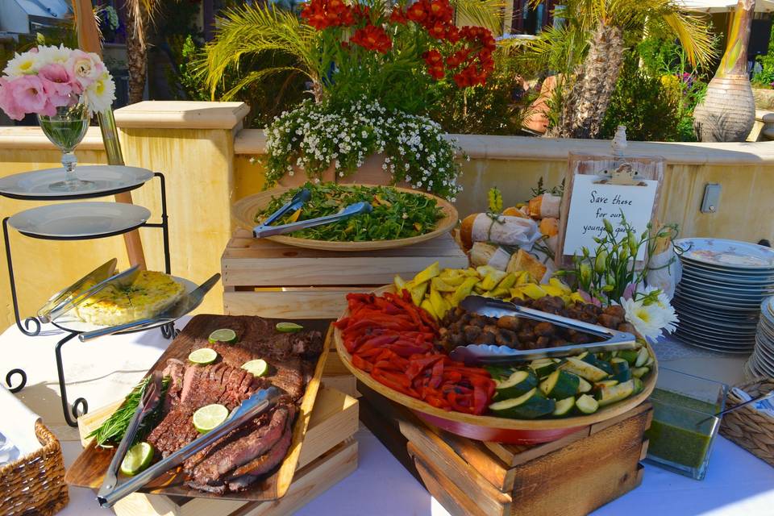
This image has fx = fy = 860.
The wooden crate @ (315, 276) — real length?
0.47m
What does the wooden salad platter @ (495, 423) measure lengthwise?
0.42m
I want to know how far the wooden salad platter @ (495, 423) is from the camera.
1.18m
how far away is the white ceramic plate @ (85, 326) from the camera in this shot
1.46m
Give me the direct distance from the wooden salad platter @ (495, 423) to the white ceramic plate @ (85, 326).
0.73m
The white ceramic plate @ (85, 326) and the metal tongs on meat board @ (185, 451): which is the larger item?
The metal tongs on meat board
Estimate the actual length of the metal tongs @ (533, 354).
0.27m
